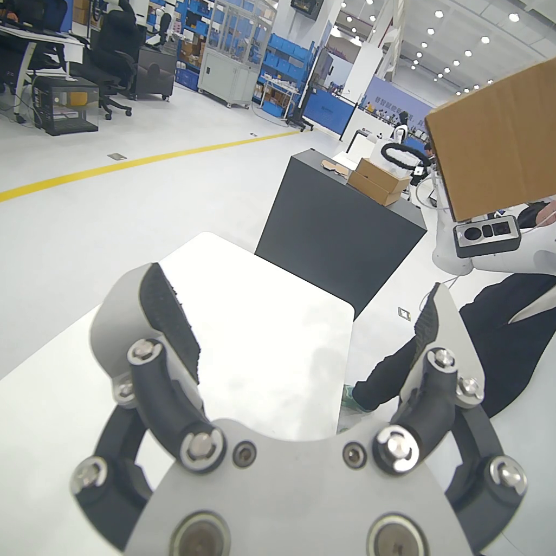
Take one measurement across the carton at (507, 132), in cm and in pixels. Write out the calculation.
Actual size ≈ 7.7 cm
Edge pixels: (494, 82), (526, 202)
Apparent size = √((526 - 494)² + (202 - 82)²) = 124 px
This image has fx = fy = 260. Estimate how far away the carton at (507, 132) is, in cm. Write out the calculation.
Depth = focal length × actual size / apparent size = 260 × 7.7 / 124 = 16.1 cm
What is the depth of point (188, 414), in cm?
6.7
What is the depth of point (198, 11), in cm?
502.2
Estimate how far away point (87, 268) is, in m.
1.332
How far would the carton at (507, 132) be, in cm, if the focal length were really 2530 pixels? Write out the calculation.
Depth = focal length × actual size / apparent size = 2530 × 7.7 / 124 = 157.1 cm
